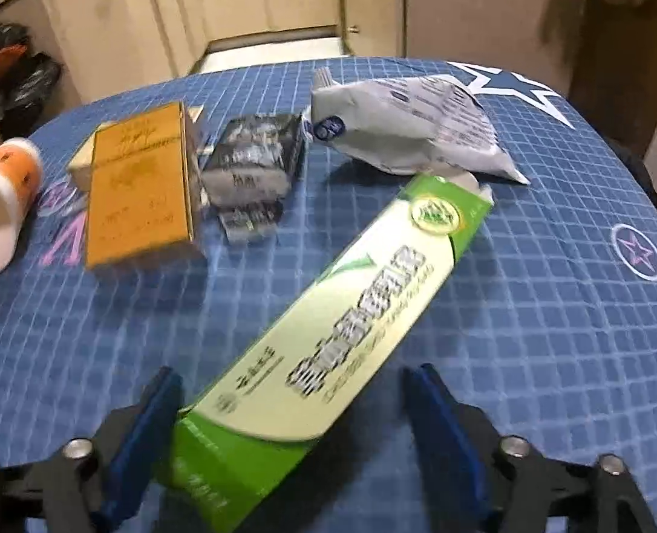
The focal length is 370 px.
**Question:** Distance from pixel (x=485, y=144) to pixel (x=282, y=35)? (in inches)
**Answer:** Roughly 88.9 inches

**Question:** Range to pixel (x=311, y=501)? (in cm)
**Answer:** Roughly 9.7 centimeters

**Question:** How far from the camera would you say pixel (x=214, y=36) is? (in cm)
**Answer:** Roughly 191.5 centimeters

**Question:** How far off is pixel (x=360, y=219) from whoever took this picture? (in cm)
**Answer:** Roughly 17.0 centimeters

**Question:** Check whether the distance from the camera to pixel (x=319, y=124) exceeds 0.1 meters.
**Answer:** Yes

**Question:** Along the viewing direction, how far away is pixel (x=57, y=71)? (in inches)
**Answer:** Roughly 25.0 inches

